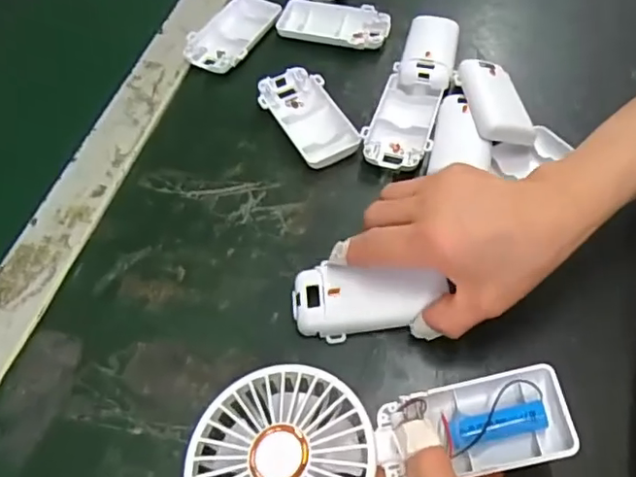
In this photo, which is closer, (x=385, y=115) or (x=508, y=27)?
(x=385, y=115)

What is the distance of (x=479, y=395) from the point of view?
0.938 feet

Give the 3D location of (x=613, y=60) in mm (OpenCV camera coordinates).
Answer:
(258, -155, 455)

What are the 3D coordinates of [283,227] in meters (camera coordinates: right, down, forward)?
(-0.023, -0.008, 0.388)

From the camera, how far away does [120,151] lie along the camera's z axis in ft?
1.401

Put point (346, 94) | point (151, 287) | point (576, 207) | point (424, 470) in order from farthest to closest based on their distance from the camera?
point (346, 94) → point (151, 287) → point (576, 207) → point (424, 470)

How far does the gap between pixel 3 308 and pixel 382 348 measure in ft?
0.750

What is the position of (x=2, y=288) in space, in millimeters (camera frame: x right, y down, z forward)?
(-191, 29, 373)

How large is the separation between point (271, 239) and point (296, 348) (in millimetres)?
81

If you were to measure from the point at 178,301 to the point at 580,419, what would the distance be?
251mm

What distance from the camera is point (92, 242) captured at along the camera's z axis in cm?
38.9

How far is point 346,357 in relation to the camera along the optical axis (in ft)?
1.098

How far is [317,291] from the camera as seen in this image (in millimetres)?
342

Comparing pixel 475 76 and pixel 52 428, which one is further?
pixel 475 76

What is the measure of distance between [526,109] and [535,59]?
83mm

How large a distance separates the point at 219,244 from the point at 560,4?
1.311 feet

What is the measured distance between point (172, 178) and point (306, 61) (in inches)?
6.07

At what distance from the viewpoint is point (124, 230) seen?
39.4cm

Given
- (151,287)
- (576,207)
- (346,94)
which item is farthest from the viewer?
(346,94)

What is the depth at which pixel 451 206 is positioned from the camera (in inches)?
11.54

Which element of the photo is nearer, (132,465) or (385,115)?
(132,465)

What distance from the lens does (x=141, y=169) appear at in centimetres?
42.2

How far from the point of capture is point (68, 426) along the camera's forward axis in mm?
328
